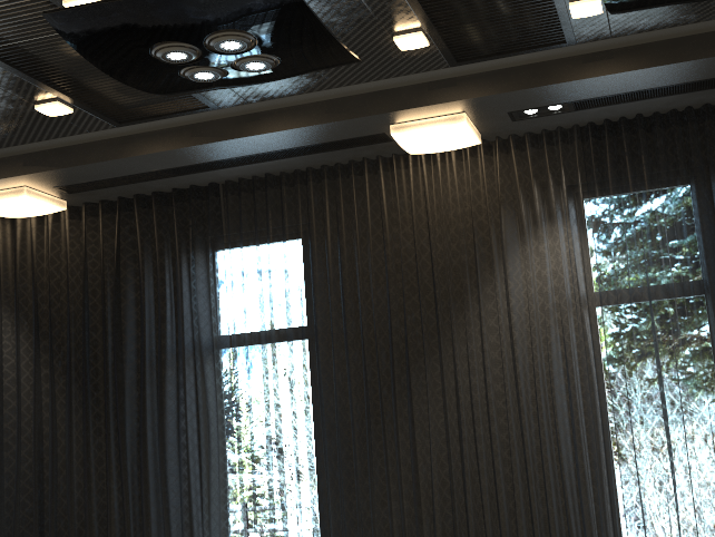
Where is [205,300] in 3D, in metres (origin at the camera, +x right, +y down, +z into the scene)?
(-1.10, 0.23, 7.22)

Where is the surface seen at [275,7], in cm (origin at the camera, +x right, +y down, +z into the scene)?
(-34, -108, 408)

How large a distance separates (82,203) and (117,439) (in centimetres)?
180

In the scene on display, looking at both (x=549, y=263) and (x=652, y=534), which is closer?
(x=652, y=534)

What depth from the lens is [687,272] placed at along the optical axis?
20.4ft

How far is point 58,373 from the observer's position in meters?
7.50

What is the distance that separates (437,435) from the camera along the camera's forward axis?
256 inches

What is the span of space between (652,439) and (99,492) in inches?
154

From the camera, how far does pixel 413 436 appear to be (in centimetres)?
649

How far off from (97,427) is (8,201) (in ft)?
5.79

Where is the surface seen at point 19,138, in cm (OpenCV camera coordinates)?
(-224, -86, 664)

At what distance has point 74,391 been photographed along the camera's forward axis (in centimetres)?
735

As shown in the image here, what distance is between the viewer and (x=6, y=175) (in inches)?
274

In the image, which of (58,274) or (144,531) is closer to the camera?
(144,531)

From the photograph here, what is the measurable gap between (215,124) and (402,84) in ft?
4.24

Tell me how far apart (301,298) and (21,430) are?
2387mm

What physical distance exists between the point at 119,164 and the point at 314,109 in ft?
4.86

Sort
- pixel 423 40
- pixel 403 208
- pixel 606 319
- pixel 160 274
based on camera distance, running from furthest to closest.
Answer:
pixel 160 274
pixel 403 208
pixel 606 319
pixel 423 40

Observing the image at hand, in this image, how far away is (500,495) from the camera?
20.5 feet

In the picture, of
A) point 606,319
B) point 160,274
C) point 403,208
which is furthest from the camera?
point 160,274

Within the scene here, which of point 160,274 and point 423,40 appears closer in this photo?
point 423,40

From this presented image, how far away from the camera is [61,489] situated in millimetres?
7320

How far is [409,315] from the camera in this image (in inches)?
262
